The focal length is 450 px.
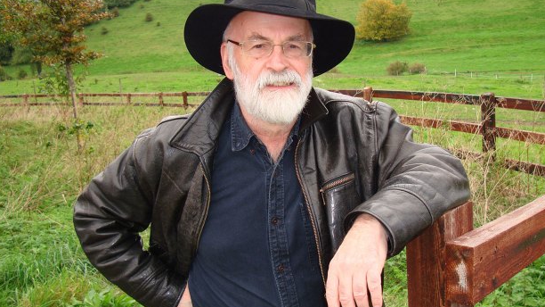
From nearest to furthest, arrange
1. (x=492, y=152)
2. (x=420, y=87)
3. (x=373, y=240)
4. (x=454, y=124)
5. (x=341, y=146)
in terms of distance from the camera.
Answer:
1. (x=373, y=240)
2. (x=341, y=146)
3. (x=492, y=152)
4. (x=454, y=124)
5. (x=420, y=87)

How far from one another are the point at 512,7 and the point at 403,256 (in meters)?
60.9

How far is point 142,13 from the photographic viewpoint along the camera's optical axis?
67.2 metres

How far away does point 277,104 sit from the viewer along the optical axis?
2060 millimetres

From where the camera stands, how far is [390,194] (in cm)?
144

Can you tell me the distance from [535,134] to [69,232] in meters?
5.65

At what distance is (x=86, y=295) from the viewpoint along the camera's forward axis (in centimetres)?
365

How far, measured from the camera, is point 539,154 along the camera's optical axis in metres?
5.56

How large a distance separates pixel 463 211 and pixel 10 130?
426 inches

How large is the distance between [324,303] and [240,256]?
0.41 m

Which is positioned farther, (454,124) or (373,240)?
(454,124)

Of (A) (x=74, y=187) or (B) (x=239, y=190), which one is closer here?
(B) (x=239, y=190)

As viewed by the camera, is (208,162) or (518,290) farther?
(518,290)

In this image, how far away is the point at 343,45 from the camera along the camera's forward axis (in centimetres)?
248

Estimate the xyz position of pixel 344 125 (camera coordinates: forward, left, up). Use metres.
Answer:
(1.99, -0.32, 0.13)

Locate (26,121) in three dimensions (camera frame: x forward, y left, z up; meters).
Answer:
(11.14, 6.24, 0.80)

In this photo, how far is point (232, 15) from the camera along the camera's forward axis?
2306mm

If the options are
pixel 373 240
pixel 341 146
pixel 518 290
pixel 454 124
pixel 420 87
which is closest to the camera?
pixel 373 240

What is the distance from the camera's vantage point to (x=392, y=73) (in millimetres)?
32203

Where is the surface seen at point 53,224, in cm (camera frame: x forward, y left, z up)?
(535, 264, -85)

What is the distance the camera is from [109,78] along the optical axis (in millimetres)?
39156

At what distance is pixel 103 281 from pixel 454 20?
56.8 m

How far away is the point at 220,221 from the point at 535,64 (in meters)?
37.1
